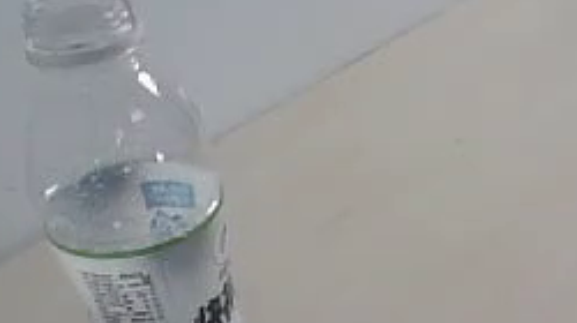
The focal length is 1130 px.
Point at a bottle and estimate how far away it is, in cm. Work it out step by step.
Position in the image: (125, 188)
Opposite edges: (65, 265), (225, 214)
Size in pixels = √((225 − 65)² + (265 − 214)²) = 168 px
Actual size ≈ 6.3 cm
Distance from the camera = focal length × actual size / size in pixels = 1130 × 6.3 / 168 = 42.4 cm
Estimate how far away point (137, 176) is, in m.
0.409
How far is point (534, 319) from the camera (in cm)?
59.7
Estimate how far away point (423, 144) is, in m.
0.760
